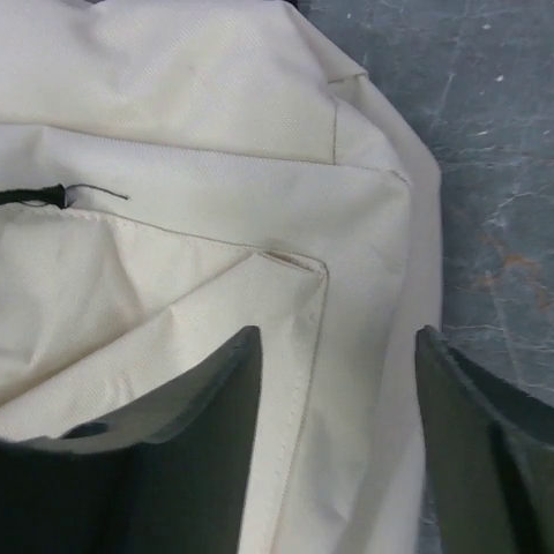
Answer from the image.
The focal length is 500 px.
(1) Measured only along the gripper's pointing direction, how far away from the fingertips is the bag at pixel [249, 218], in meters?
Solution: roughly 0.046 meters
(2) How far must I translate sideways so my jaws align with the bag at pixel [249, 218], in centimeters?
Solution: left by 3.1 centimeters
